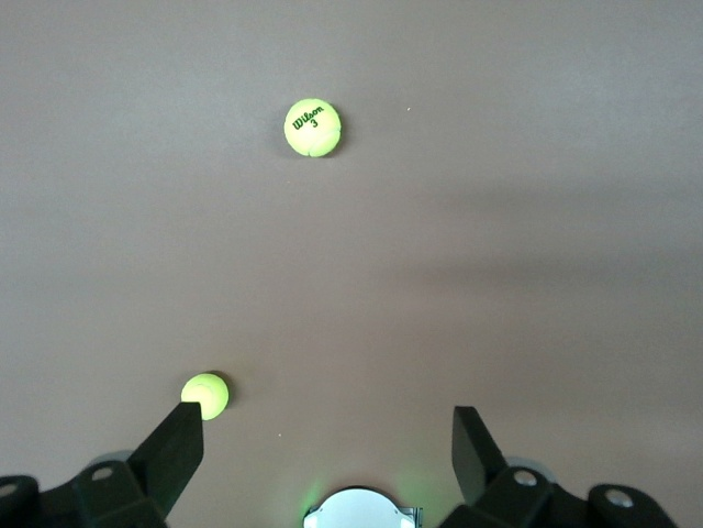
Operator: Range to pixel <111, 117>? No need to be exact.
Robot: I'd estimate 22 inches.
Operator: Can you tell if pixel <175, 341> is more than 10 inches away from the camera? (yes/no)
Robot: Yes
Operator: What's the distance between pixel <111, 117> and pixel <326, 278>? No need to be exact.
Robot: Around 14 inches, point to point.
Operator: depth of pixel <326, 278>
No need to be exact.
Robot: Approximately 24 inches.
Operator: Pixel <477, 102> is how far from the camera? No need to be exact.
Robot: About 21 inches.
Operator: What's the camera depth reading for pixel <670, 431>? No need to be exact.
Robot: 26 inches, roughly.
